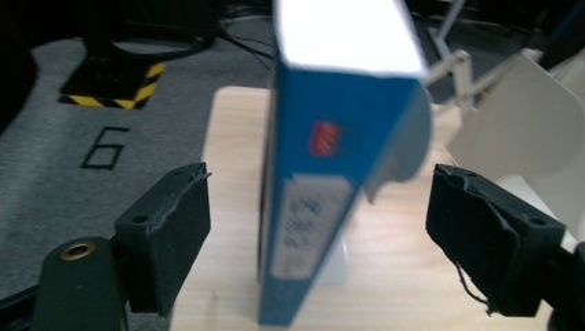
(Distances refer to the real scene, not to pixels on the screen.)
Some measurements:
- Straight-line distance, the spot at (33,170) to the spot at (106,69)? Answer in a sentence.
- The 3D distance between the spot at (33,170) and the spot at (106,69) comes to 523 mm.
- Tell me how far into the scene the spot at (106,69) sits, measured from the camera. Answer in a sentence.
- The camera is separated from the spot at (106,69) by 1290 mm.
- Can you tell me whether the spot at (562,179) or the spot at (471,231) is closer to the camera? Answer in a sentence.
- Between the spot at (562,179) and the spot at (471,231), the one more in the foreground is the spot at (471,231).
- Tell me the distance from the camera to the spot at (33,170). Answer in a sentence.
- The estimated depth of the spot at (33,170) from the camera is 1004 mm.
